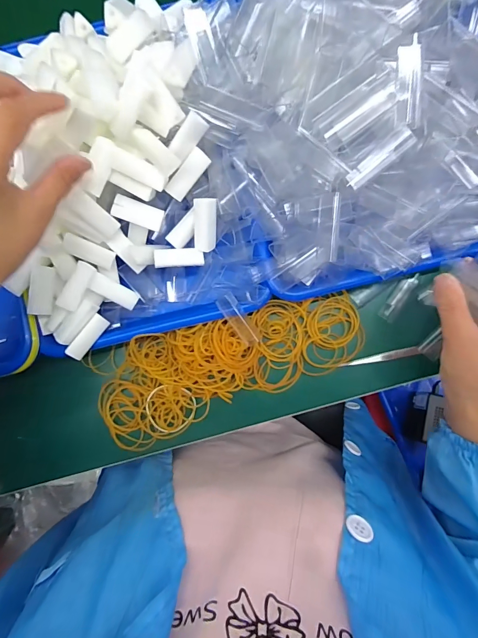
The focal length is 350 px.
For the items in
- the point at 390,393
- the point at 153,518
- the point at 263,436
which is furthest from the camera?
the point at 390,393

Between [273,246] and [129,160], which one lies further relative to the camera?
[273,246]

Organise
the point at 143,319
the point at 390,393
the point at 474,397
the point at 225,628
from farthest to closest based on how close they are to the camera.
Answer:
the point at 390,393, the point at 143,319, the point at 474,397, the point at 225,628

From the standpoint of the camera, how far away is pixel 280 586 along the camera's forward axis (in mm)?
220

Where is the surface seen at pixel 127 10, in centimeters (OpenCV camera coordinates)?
(-9.7, -26.8, 30.3)

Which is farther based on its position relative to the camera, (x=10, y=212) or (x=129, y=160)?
(x=129, y=160)

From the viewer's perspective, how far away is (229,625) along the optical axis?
0.20 m

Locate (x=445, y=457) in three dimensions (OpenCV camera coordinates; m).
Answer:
(0.191, 0.128, 0.324)

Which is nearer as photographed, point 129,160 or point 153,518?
point 153,518

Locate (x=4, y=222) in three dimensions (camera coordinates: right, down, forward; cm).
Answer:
(-15.5, -6.4, 23.1)

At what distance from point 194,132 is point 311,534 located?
322 millimetres

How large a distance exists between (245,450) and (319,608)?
0.595 ft

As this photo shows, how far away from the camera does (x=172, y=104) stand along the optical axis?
0.912ft

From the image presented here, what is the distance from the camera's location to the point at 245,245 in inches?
13.76

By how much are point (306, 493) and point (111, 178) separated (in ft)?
1.04

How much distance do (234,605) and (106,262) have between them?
0.941 feet

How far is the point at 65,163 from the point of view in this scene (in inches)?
9.87

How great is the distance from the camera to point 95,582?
8.61 inches

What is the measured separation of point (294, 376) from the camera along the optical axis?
1.182 ft

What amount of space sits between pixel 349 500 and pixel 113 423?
237 millimetres

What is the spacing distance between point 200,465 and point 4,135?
30.3 cm

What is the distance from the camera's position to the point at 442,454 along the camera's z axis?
32.7 cm

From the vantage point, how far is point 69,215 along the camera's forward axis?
11.84 inches
